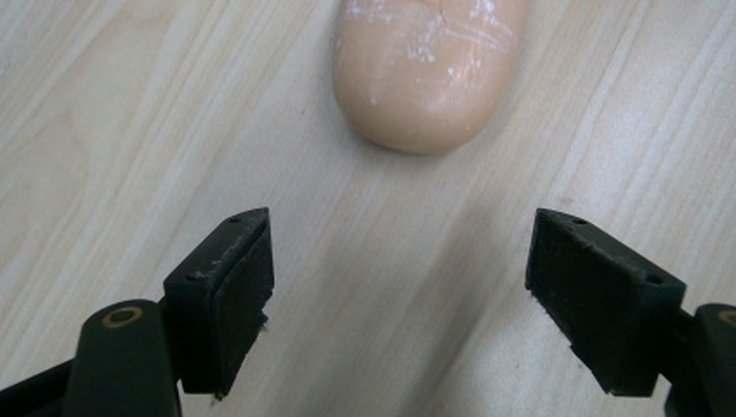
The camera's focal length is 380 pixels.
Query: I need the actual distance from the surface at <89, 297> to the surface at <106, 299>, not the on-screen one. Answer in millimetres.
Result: Straight line: 7mm.
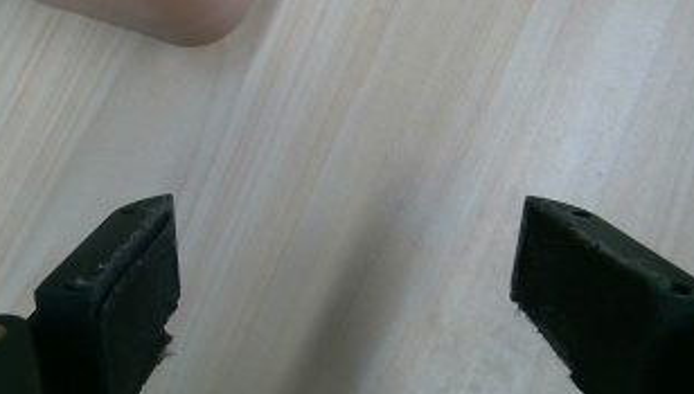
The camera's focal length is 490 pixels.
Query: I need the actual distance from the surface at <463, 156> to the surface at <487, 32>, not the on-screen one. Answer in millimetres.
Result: Straight line: 41mm.
